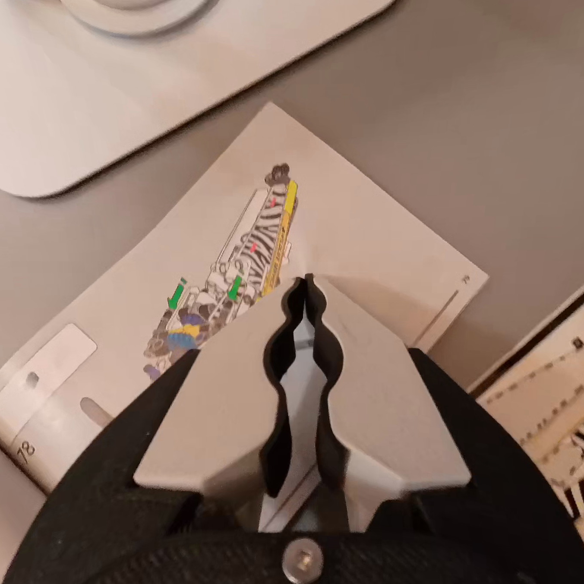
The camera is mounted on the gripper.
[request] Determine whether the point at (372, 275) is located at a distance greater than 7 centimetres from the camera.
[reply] yes
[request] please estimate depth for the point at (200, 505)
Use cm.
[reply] That's 5.9 centimetres.
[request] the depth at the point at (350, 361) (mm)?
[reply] The point at (350, 361) sits about 91 millimetres away.
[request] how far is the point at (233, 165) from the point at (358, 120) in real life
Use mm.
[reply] Estimated: 62 millimetres.
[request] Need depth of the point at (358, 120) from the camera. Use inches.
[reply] Maybe 6.6 inches.
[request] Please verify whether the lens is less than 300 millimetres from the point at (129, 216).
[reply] yes
